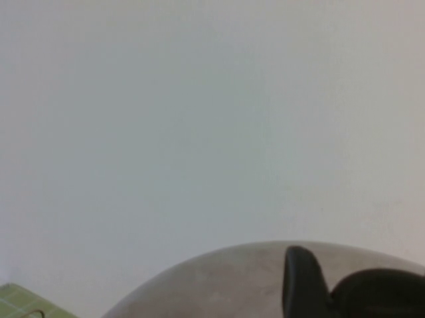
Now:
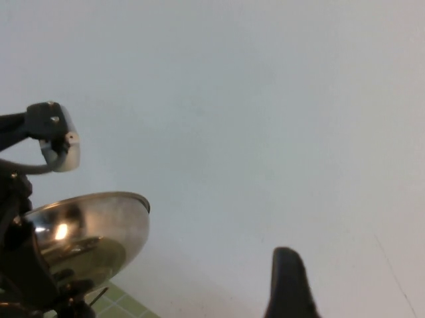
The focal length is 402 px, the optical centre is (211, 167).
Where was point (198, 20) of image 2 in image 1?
[167, 49]
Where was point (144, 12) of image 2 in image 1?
[110, 51]
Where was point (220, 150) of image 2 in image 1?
[214, 180]
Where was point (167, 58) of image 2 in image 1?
[142, 94]
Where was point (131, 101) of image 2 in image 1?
[112, 145]
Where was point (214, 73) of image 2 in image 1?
[192, 100]
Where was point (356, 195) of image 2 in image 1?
[370, 205]
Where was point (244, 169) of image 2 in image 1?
[243, 196]
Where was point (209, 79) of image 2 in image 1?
[189, 108]
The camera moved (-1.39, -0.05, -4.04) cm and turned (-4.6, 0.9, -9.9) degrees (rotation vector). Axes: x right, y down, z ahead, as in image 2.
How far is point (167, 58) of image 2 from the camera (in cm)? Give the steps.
In image 1: (142, 94)
Lens distortion: small
Without the rotation = (142, 94) rotated by (4.6, -0.9, 9.9) degrees = (151, 48)
Parallax in x = 151 - 167 = -16 px
Pixels from centre = 151 - 211 = -60 px
Depth = (focal length * move right - pixels from centre * move ahead) / parallax = (402 * (-1.39) - (-60) * (-4.04)) / (-16) = (-558.78 - 242.4) / (-16) = -801.18 / (-16) = 50.1 cm
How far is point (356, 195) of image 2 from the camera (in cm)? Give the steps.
In image 1: (370, 205)
Lens distortion: small
Without the rotation = (370, 205) rotated by (4.6, -0.9, 9.9) degrees = (356, 198)
Parallax in y = 198 - 195 = 3 px, too small to triangulate
Depth by eye ≈ 41.9 cm
